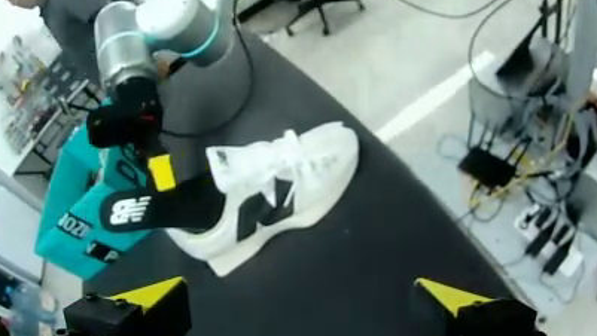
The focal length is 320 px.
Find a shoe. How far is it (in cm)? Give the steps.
Position in the image: (282, 185)
Edges: (240, 147), (288, 230)
Apparent size = √((288 - 240)² + (230 - 147)²) = 96 px
Actual size ≈ 12.9 cm
Depth = focal length × actual size / apparent size = 320 × 12.9 / 96 = 43.0 cm
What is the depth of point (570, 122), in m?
0.71
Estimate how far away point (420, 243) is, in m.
0.34
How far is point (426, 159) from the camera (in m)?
1.17
